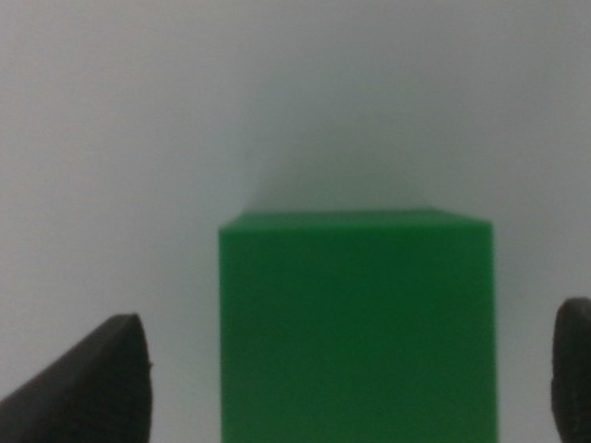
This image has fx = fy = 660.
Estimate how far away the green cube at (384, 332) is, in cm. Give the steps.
True span ≈ 5.7 cm
Edge pixels: (222, 334), (493, 331)
Span in the image = sqrt((493 - 222)^2 + (334 - 331)^2) = 271 px
Depth = focal length * true span / span in the image = 660 * 5.7 / 271 = 13.9 cm
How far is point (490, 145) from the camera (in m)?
0.161
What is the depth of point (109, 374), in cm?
10.1
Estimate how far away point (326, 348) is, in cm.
13.3
